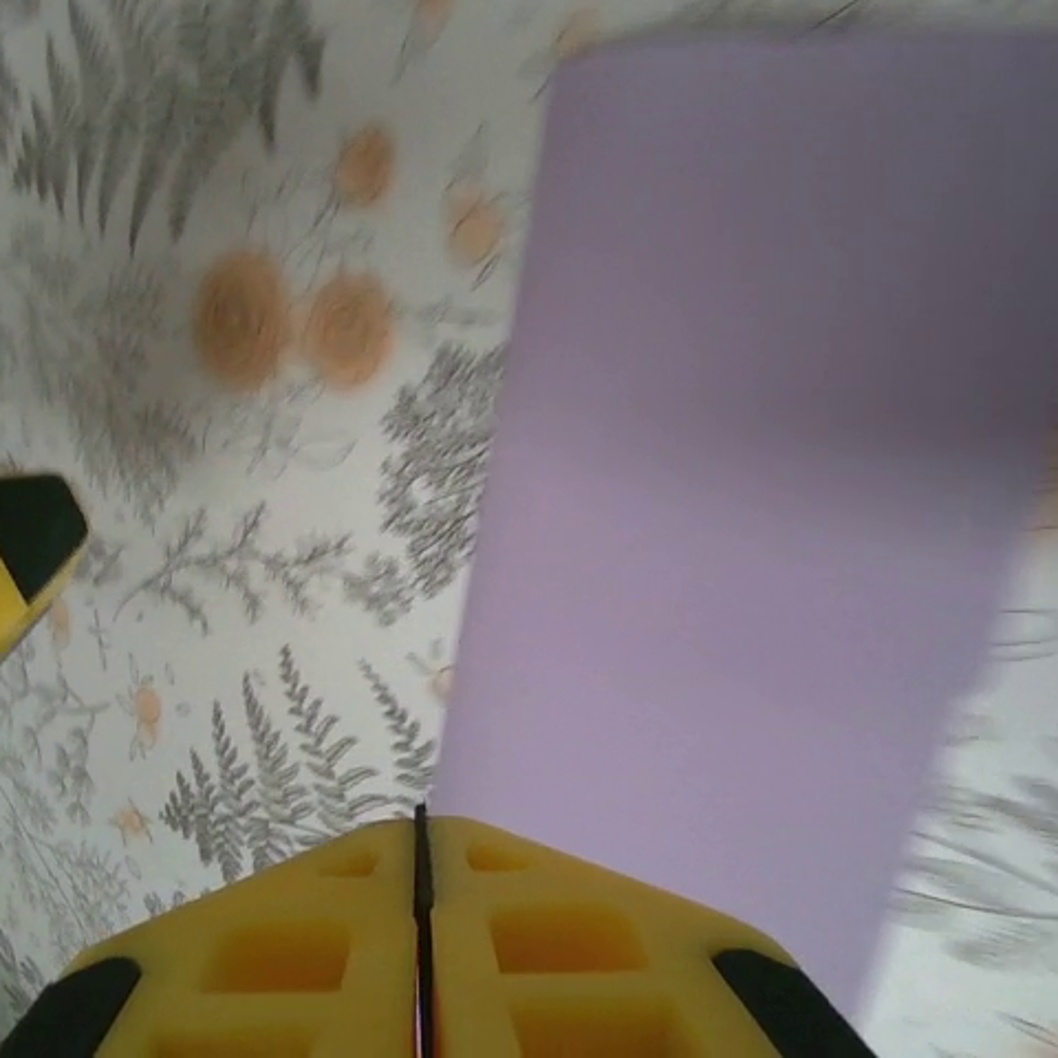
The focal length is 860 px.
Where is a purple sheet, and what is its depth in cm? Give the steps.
Position in the image: (810, 252)
Edge pixels: (496, 440), (1019, 530)
Size in the image = √((1019 − 496)² + (530 − 440)²) = 531 px
Physical size ≈ 9.8 cm
Distance = focal length × physical size ÷ size in the image = 860 × 9.8 ÷ 531 = 15.9 cm
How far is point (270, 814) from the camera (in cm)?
25.0
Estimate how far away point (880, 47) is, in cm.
14.0
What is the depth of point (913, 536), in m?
0.143
